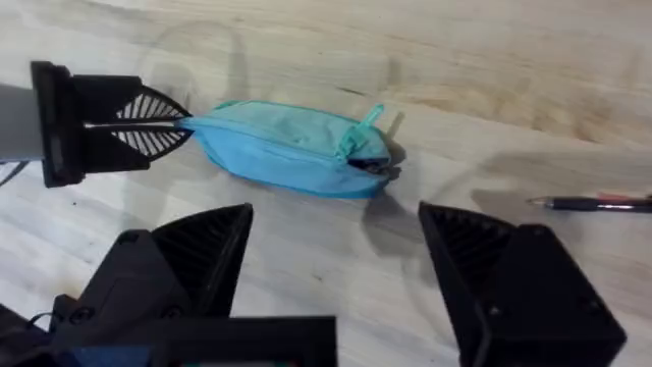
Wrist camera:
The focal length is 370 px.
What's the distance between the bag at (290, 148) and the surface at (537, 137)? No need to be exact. approx. 23 centimeters
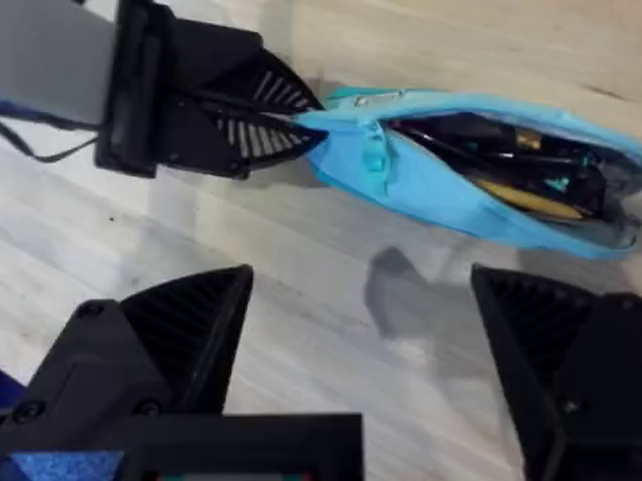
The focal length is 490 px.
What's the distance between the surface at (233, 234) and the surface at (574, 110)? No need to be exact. approx. 29 centimeters
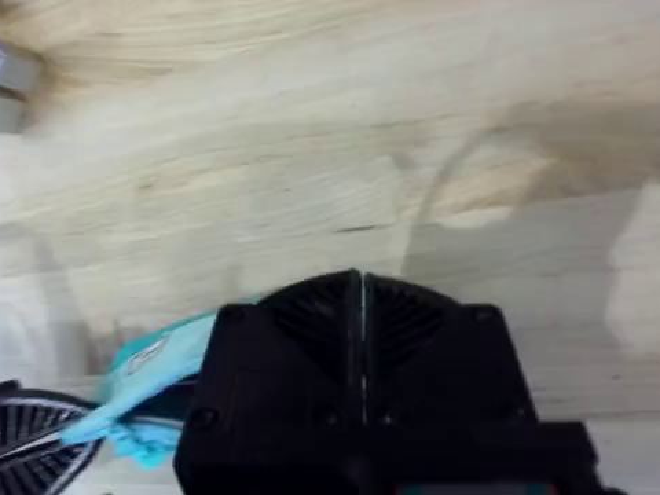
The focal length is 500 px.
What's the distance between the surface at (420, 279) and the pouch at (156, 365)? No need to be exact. approx. 17 centimeters
